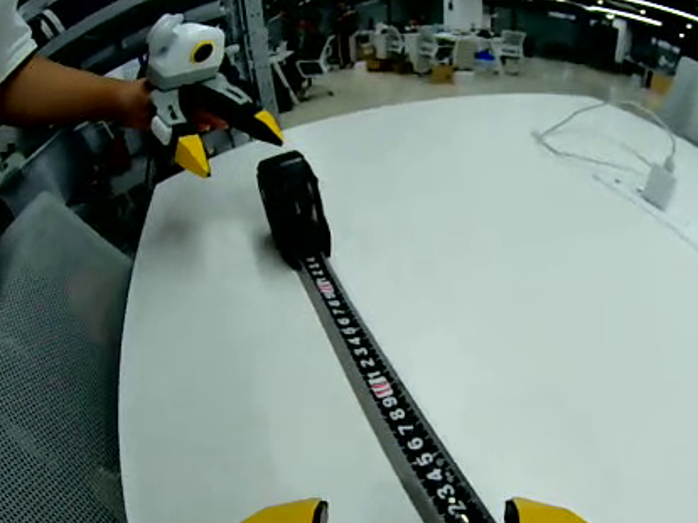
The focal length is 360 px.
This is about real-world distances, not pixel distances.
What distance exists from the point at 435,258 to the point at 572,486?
0.643 feet

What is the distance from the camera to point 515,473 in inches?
5.72

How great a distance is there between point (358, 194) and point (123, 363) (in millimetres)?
278

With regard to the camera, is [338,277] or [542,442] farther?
[338,277]

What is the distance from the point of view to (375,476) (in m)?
0.159

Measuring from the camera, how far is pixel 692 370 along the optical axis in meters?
0.159

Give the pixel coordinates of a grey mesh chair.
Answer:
(16, 452)

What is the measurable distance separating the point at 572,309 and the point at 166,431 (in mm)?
298

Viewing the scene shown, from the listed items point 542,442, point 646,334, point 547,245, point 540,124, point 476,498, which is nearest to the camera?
point 476,498

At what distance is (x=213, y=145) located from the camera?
3.301 ft

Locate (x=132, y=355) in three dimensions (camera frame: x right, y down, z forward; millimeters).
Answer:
(-185, 67, 253)

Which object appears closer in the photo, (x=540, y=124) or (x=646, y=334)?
(x=646, y=334)

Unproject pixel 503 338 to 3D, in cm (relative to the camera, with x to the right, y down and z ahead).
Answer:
(10.0, 4.9, 21.3)

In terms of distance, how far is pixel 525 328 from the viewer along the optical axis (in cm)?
21.6

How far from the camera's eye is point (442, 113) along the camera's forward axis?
586 millimetres

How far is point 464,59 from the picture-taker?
3.859 m

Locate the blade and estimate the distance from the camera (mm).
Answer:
(386, 392), 184 mm

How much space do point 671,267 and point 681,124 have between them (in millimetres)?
872

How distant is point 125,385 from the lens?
231 millimetres
